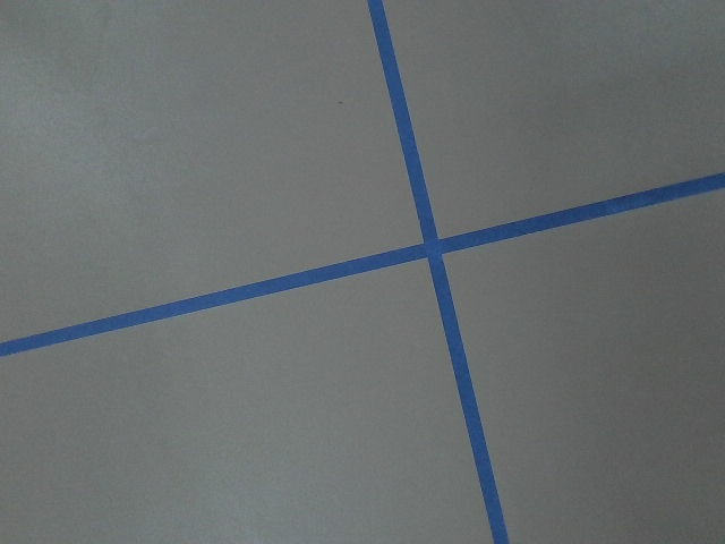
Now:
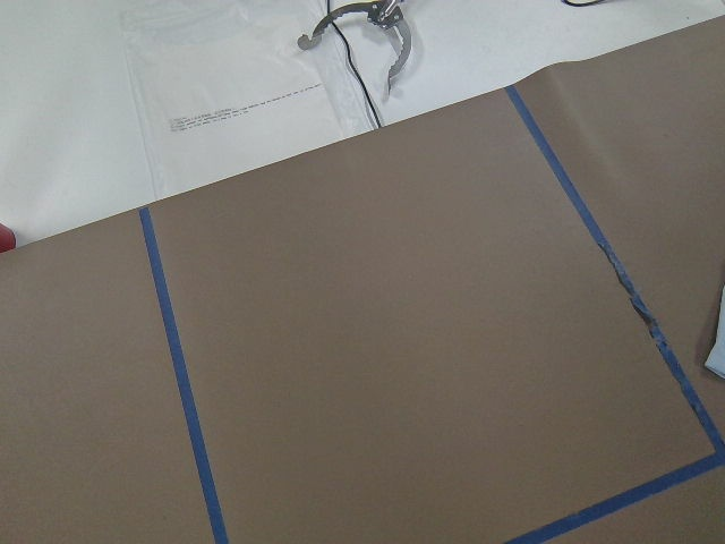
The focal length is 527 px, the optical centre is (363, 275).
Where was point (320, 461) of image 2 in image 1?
[526, 58]
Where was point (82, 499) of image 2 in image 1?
[242, 78]
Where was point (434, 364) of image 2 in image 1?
out of view
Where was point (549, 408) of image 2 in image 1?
out of view
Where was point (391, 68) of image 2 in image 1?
out of view
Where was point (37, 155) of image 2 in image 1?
out of view
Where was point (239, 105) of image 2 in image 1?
out of view
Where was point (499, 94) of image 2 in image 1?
out of view
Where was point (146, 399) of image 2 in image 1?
out of view
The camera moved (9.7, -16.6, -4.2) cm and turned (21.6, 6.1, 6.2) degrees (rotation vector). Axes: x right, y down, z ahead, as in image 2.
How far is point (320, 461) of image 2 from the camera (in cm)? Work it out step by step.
Same point in image 1: (526, 58)
Lens distortion: small
Corrected for the turn = (526, 58) rotated by (-21.6, -6.1, -6.2) degrees = (444, 259)
Parallax in y = 259 - 461 = -202 px
Pixels from centre = 259 - 275 = -16 px
Depth = (focal length × move down - pixels from centre × move ahead) / parallax = (527 × (-16.6) - (-16) × (-4.2)) / (-202) = (-8748.2 - 67.2) / (-202) = -8815.4 / (-202) = 43.6 cm
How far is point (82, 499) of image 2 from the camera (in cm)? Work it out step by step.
Same point in image 1: (242, 78)
Lens distortion: small
Corrected for the turn = (242, 78) rotated by (-21.6, -6.1, -6.2) degrees = (180, 299)
Parallax in y = 299 - 499 = -200 px
Pixels from centre = 299 - 275 = 24 px
Depth = (focal length × move down - pixels from centre × move ahead) / parallax = (527 × (-16.6) - 24 × (-4.2)) / (-200) = (-8748.2 - (-100.8)) / (-200) = -8647.4 / (-200) = 43.2 cm
